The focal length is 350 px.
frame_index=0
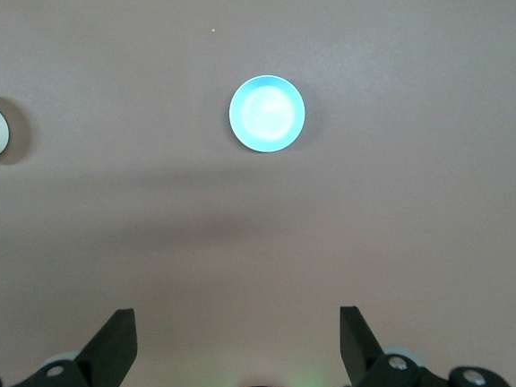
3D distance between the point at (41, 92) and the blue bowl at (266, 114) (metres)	0.394
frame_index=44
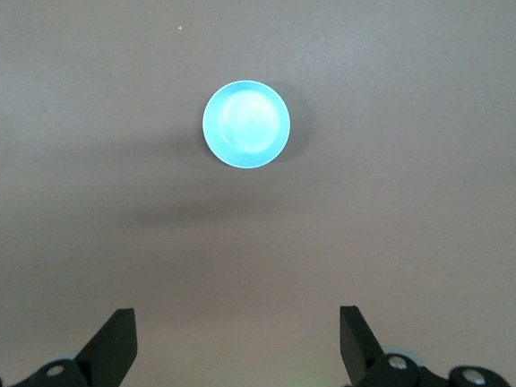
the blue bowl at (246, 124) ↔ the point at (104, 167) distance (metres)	0.233
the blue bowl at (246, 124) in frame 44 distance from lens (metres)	0.514
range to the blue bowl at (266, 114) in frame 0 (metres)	0.587
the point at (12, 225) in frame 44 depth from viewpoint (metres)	0.578
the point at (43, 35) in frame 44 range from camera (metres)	0.493
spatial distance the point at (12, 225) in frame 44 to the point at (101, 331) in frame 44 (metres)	0.570
